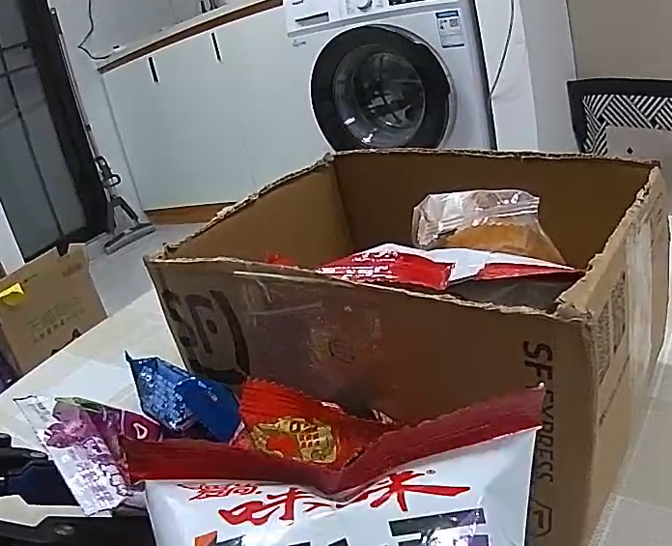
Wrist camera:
<question>Give the pixel coordinates of a washing machine.</question>
<answer>(400, 75)</answer>
